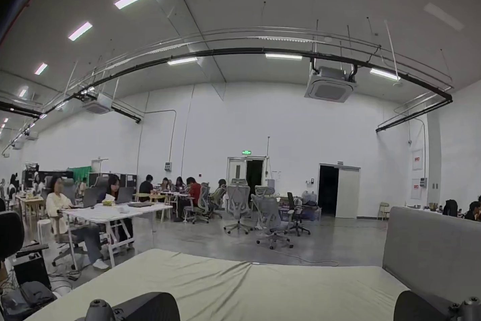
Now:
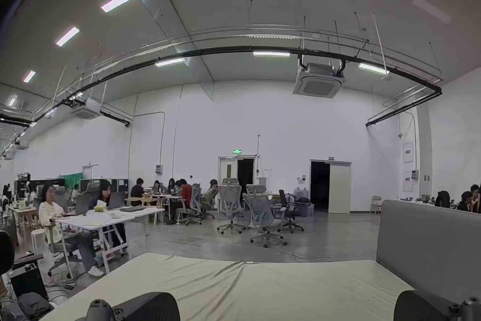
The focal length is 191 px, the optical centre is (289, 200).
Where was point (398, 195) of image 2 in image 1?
[406, 203]
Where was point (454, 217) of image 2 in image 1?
[461, 226]
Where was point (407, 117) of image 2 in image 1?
[417, 124]
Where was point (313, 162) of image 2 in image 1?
[322, 166]
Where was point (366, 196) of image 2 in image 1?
[373, 202]
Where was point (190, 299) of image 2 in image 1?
[195, 297]
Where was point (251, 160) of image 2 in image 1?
[260, 162]
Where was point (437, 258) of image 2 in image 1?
[442, 266]
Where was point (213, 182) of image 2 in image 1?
[222, 181]
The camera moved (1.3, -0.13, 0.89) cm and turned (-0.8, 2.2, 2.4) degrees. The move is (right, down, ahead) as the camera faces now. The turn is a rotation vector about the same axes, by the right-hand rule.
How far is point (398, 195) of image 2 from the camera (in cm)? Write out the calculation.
Match in image 1: (406, 203)
Lens distortion: too large to triangulate
Depth by eye ≈ 769.0 cm
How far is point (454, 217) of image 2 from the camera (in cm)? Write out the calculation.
Match in image 1: (461, 226)
Lens distortion: too large to triangulate
Depth by eye ≈ 70.3 cm
